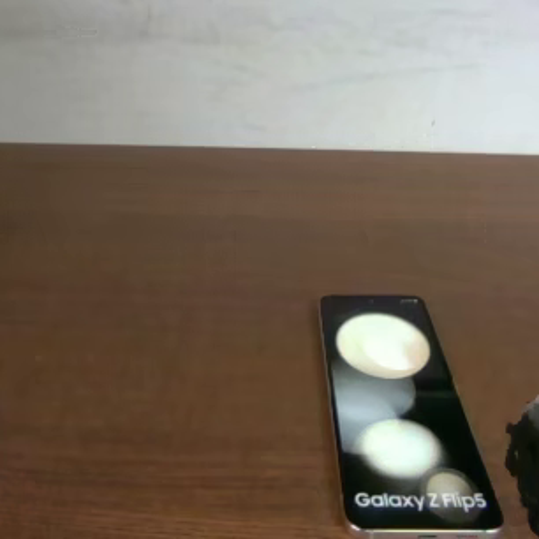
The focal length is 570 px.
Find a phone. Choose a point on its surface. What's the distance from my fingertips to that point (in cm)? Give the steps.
Where the fingertips would meet: pixel (256, 425), depth ~ 9.5 cm
Phone: pixel (414, 483), depth ~ 26.4 cm
Forward = object depth - fingertip depth = 26.4 - 9.5 = 16.9 cm
Right of the fingertips ~ 7.2 cm
Down from the fingertips ~ 8.7 cm
Distance = sqrt(forward**2 + right**2 + down**2) = sqrt(16.9**2 + 7.2**2 + 8.7**2) = 20.3 cm
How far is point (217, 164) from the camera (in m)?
0.582
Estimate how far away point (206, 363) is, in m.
0.340
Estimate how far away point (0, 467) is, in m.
0.278
